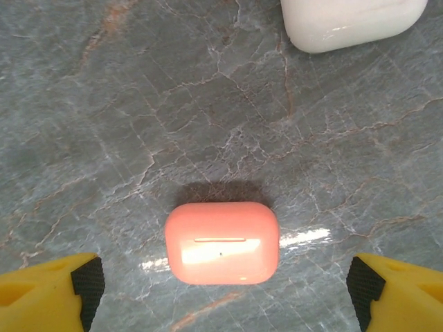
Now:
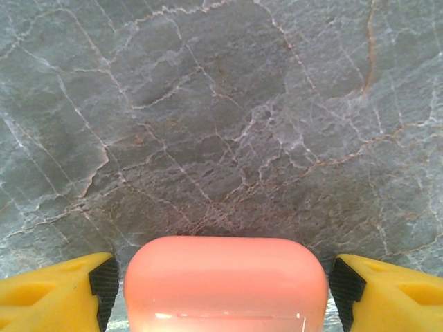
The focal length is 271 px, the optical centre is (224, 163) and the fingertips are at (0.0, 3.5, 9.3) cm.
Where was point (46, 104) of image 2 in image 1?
[122, 134]
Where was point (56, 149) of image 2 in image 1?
[126, 158]
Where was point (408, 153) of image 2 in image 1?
[319, 149]
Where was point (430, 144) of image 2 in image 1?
[330, 143]
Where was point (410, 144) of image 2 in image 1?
[319, 144]
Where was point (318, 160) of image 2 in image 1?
[269, 156]
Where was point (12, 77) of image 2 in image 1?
[105, 121]
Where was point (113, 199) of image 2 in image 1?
[156, 185]
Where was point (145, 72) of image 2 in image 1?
[173, 115]
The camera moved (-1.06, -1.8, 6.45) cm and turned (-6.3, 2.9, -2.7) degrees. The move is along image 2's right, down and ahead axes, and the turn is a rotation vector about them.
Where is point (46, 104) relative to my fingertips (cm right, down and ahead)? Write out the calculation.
Match in image 1: (122, 134)
Lens distortion: small
With the camera's turn undone = (122, 134) rotated by (6.3, -2.9, 2.7) degrees = (106, 97)
Parallax in x = 106 - 46 = 60 px
Pixels from centre = 106 - 224 = -118 px
Depth = (focal length * move right - pixels from centre * move ahead) / parallax = (271 * (-1.06) - (-118) * 6.45) / 60 = (-287.26 - (-761.1)) / 60 = 473.84 / 60 = 7.9 cm
Right of the camera = (x - centre x) * depth / focal length = (46 - 224) * 7.9 / 271 = -5.2 cm
Down from the camera = (y - centre y) * depth / focal length = (104 - 163) * 7.9 / 271 = -1.7 cm
Offset = (right, down, depth) - fingertips = (-5.2, -1.7, 7.9) - (0.0, 3.5, 9.3) = (-5.2, -5.2, -1.4) cm
Would the fingertips close on that exact spot? no
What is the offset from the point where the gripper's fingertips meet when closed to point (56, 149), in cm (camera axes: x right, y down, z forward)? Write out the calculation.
Match in image 1: (126, 158)
Lens distortion: small
With the camera's turn undone = (126, 158) rotated by (6.3, -2.9, 2.7) degrees = (110, 123)
Parallax in x = 110 - 56 = 54 px
Pixels from centre = 110 - 224 = -114 px
Depth = (focal length * move right - pixels from centre * move ahead) / parallax = (271 * (-1.06) - (-114) * 6.45) / 54 = (-287.26 - (-735.3)) / 54 = 448.04 / 54 = 8.3 cm
Right of the camera = (x - centre x) * depth / focal length = (56 - 224) * 8.3 / 271 = -5.1 cm
Down from the camera = (y - centre y) * depth / focal length = (149 - 163) * 8.3 / 271 = -0.4 cm
Offset = (right, down, depth) - fingertips = (-5.1, -0.4, 8.3) - (0.0, 3.5, 9.3) = (-5.1, -3.9, -1.0) cm
Would the fingertips close on that exact spot? no
